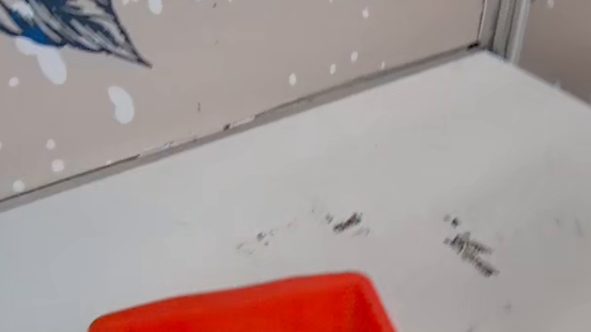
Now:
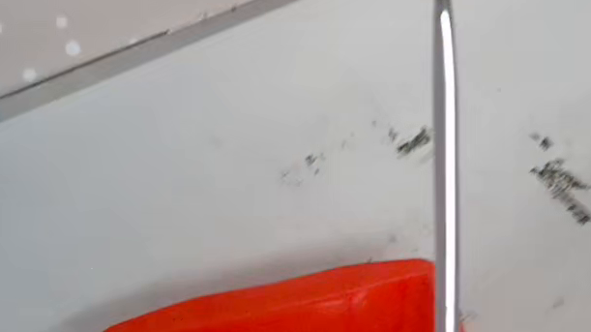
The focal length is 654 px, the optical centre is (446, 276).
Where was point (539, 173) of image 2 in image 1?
[450, 243]
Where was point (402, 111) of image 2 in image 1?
[336, 203]
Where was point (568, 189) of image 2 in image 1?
[474, 253]
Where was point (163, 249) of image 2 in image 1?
[136, 300]
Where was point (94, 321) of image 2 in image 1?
out of view
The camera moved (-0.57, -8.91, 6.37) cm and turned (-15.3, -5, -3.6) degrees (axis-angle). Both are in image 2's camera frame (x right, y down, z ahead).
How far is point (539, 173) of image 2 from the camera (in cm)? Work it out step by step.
Match in image 1: (450, 243)
Lens distortion: small, but non-square pixels can throw off triangulation
Depth ≈ 39.0 cm
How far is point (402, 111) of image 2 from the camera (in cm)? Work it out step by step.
Match in image 1: (336, 203)
Lens distortion: small, but non-square pixels can throw off triangulation
Depth ≈ 40.2 cm
